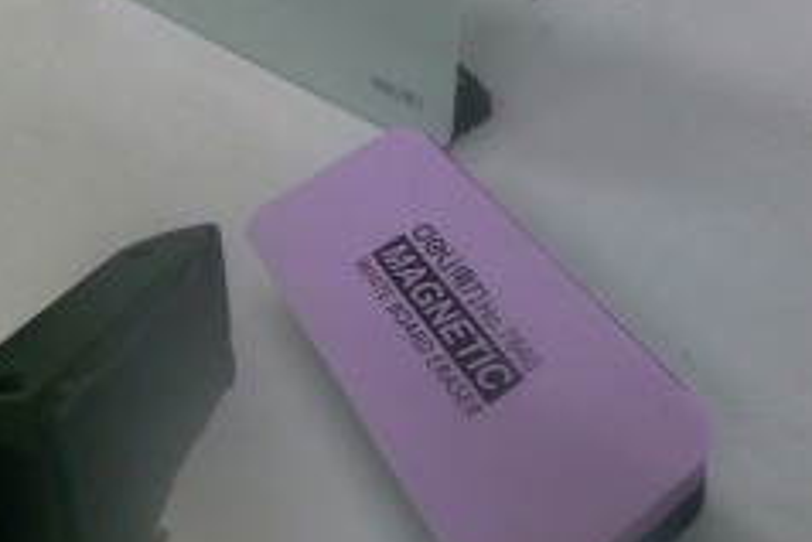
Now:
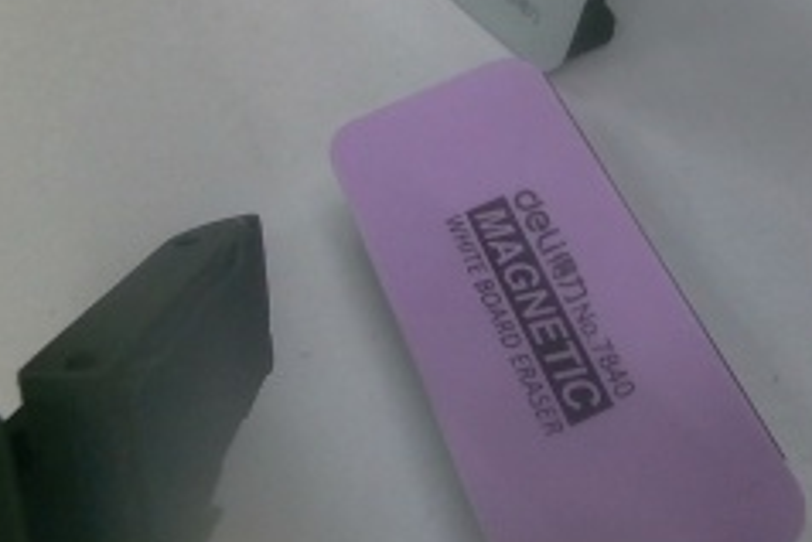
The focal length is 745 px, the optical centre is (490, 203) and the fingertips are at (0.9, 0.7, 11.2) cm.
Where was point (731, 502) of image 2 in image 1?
[644, 435]
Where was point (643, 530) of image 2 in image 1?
[567, 478]
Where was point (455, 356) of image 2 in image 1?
[376, 371]
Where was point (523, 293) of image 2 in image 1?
[430, 306]
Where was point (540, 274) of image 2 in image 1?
[443, 287]
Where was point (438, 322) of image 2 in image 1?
[357, 347]
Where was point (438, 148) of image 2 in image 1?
[341, 209]
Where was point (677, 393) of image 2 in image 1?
[580, 356]
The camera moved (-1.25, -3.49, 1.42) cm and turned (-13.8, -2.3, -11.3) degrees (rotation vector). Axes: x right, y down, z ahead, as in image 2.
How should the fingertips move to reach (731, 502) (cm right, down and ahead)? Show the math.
Same point in image 1: (644, 435)
Lens distortion: small
Without the rotation = (644, 435) rotated by (13.8, 2.3, 11.3) degrees = (638, 278)
Parallax in y = 278 - 502 = -224 px
Pixels from centre = 278 - 203 = 75 px
Depth = (focal length · move down - pixels from centre · move ahead) / parallax = (745 · (-3.49) - 75 · 1.42) / (-224) = (-2600.05 - 106.5) / (-224) = -2706.55 / (-224) = 12.1 cm
Right of the camera = (x - centre x) · depth / focal length = (731 - 490) · 12.1 / 745 = 3.9 cm
Down from the camera = (y - centre y) · depth / focal length = (502 - 203) · 12.1 / 745 = 4.9 cm
From the fingertips = (right, down, depth) - fingertips = (3.9, 4.9, 12.1) - (0.9, 0.7, 11.2) = (3.0, 4.2, 0.9) cm
Between the fingers? no
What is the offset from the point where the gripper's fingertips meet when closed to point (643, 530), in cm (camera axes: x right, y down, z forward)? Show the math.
Same point in image 1: (567, 478)
Lens distortion: small
Without the rotation = (567, 478) rotated by (13.8, 2.3, 11.3) degrees = (557, 301)
Parallax in y = 301 - 530 = -229 px
Pixels from centre = 301 - 203 = 98 px
Depth = (focal length · move down - pixels from centre · move ahead) / parallax = (745 · (-3.49) - 98 · 1.42) / (-229) = (-2600.05 - 139.16) / (-229) = -2739.21 / (-229) = 12.0 cm
Right of the camera = (x - centre x) · depth / focal length = (643 - 490) · 12.0 / 745 = 2.5 cm
Down from the camera = (y - centre y) · depth / focal length = (530 - 203) · 12.0 / 745 = 5.3 cm
From the fingertips = (right, down, depth) - fingertips = (2.5, 5.3, 12.0) - (0.9, 0.7, 11.2) = (1.6, 4.6, 0.8) cm
Between the fingers? no
